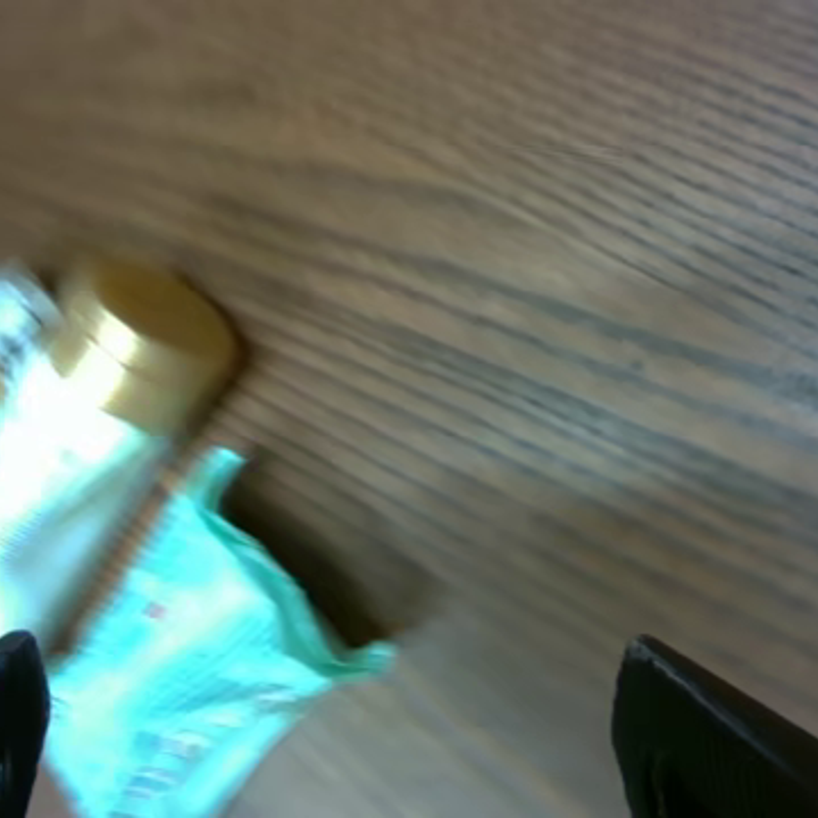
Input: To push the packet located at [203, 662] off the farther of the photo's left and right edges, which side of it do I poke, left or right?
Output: Left
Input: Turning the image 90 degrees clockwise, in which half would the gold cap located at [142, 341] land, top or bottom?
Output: Top
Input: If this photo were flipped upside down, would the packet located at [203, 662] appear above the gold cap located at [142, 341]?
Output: Yes
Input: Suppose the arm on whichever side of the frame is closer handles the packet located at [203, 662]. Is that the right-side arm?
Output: No
